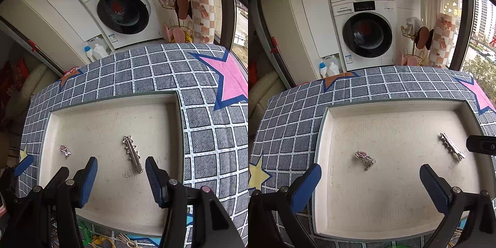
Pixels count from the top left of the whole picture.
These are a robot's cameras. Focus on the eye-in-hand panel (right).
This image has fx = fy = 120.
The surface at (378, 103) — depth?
roughly 207 mm
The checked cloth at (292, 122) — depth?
roughly 240 mm
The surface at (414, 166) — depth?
roughly 164 mm
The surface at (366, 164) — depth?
roughly 172 mm
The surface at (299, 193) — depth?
roughly 61 mm
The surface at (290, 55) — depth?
roughly 678 mm
